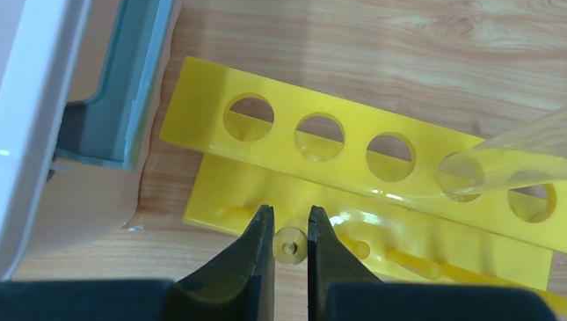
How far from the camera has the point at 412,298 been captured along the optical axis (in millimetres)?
32

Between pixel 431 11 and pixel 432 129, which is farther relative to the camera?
pixel 431 11

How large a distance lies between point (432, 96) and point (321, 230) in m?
0.183

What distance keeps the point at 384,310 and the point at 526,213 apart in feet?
0.514

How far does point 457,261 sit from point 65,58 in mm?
221

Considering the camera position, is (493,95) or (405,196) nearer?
(405,196)

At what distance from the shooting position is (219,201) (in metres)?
0.229

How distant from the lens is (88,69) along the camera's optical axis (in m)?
0.135

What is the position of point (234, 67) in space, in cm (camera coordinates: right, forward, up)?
(-3.3, 26.3, 6.4)

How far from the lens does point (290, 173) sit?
155mm

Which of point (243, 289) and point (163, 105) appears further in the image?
point (163, 105)

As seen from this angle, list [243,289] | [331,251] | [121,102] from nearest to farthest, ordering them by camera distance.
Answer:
1. [243,289]
2. [331,251]
3. [121,102]

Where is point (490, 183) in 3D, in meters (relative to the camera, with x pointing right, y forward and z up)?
(0.075, 0.131, -0.008)

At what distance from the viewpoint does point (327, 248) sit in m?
0.098

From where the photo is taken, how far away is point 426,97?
0.842ft

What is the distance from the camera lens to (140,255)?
246 mm

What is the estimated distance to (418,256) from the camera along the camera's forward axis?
0.223 meters

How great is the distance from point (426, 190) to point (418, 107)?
0.117m

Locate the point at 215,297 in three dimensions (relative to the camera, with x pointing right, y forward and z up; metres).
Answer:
(-0.011, 0.062, -0.022)

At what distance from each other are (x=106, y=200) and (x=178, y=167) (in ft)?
0.228

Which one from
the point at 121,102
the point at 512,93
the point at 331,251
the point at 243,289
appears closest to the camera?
the point at 243,289

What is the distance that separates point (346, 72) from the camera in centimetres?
26.1

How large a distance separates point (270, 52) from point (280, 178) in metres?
0.093
